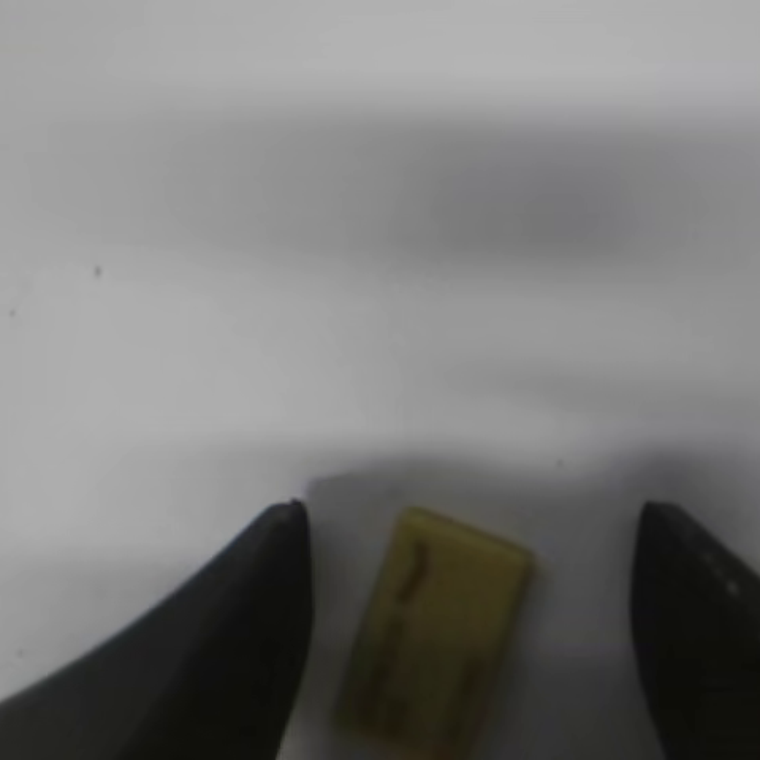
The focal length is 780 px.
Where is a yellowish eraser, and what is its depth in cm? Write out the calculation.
Position in the image: (434, 646)
Edges: (363, 616), (502, 665)
Span in the image = sqrt((502 - 363)^2 + (665 - 616)^2) = 147 px
Physical span: about 2.2 cm
Distance from the camera = focal length * physical span / span in the image = 780 * 2.2 / 147 = 11.7 cm
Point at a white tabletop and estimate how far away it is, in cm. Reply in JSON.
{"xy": [453, 285], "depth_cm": 13.0}
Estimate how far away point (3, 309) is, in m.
0.135
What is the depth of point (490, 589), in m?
0.118
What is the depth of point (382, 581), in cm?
12.1
